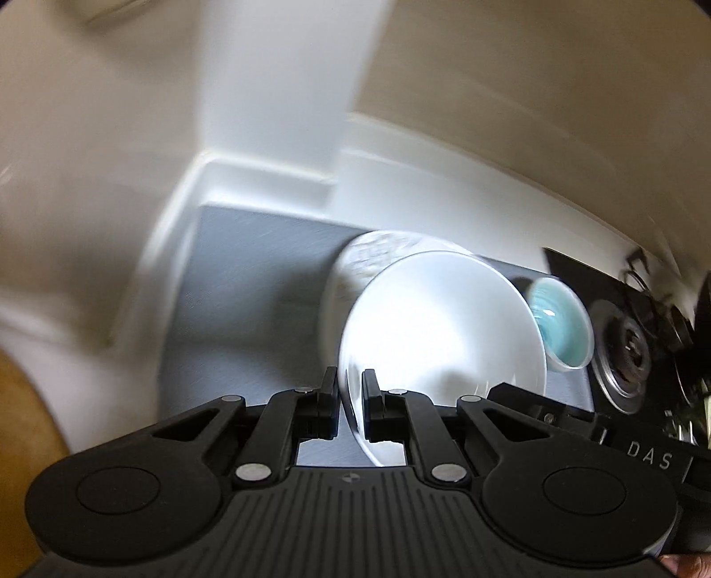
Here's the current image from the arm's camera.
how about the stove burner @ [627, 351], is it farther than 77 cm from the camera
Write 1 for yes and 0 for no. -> 0
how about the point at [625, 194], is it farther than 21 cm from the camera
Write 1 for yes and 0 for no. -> 1
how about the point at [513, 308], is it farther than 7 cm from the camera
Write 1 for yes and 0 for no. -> 1
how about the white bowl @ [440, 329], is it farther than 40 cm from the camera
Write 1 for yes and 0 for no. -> 0
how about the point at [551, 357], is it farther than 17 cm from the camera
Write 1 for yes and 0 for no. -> 1
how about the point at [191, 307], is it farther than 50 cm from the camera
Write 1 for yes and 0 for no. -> 0
